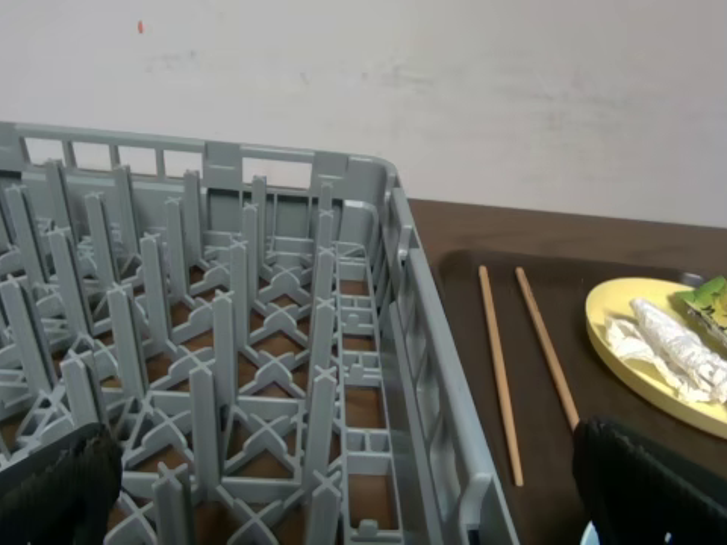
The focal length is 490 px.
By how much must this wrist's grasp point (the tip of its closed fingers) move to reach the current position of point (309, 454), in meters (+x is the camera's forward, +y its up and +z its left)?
(0.141, -0.054, 0.021)

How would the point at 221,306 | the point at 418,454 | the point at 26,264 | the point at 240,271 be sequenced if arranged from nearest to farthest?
1. the point at 418,454
2. the point at 221,306
3. the point at 240,271
4. the point at 26,264

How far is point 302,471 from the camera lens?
248mm

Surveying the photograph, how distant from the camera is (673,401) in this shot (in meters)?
0.340

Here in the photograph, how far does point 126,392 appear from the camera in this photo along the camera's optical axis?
0.280 meters

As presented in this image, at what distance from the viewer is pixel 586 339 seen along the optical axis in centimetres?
40.6

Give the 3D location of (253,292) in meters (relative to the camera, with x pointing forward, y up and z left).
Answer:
(0.376, -0.016, 0.085)

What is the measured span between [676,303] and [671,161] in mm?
236

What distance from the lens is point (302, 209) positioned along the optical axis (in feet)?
1.502

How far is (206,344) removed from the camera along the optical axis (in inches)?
13.64

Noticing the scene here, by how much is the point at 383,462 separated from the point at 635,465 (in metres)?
0.215

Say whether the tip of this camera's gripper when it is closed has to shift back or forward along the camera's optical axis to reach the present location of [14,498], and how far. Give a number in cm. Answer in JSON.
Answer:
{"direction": "back", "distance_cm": 2.8}

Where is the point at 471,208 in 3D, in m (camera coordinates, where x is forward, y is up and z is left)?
(0.602, 0.078, -0.130)

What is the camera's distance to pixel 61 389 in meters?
0.281

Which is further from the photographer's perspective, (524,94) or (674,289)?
(524,94)

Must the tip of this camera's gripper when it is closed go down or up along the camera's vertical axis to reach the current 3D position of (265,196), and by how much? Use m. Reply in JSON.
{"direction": "up", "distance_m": 0.102}

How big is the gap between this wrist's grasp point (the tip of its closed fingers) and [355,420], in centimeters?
21.9

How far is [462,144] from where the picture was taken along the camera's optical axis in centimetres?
57.8

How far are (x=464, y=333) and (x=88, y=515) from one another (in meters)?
0.332

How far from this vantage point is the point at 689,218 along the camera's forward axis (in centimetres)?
63.8

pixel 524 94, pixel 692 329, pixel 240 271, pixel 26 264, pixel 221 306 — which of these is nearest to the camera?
pixel 221 306

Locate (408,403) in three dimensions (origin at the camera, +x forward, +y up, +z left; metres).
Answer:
(0.255, -0.067, -0.023)

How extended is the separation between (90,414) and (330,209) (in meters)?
0.285

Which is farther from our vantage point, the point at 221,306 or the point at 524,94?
the point at 524,94

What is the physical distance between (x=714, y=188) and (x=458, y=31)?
37.6 centimetres

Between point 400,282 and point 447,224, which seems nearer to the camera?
point 400,282

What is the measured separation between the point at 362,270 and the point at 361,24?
0.261 m
